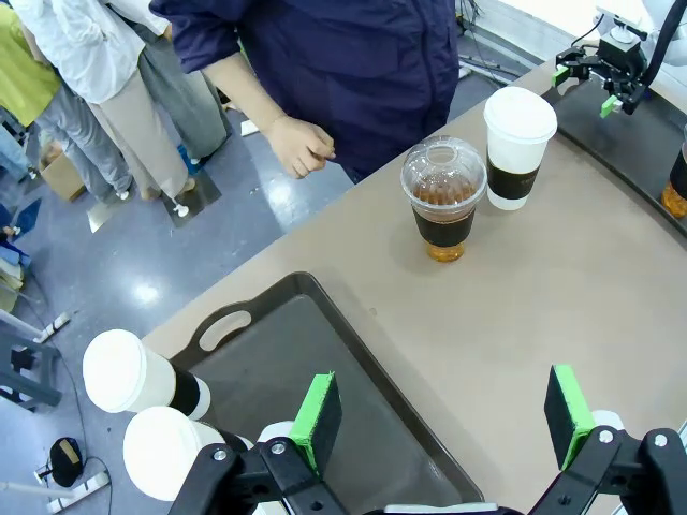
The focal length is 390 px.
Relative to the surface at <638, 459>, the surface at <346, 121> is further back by 0.600 meters.
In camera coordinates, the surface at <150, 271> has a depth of 1.763 meters.
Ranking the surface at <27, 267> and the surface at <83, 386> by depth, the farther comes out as the surface at <27, 267>.
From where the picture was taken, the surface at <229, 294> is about 0.559 meters away.
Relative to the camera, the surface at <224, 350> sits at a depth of 0.515 meters.
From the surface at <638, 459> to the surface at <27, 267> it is 3.042 meters.
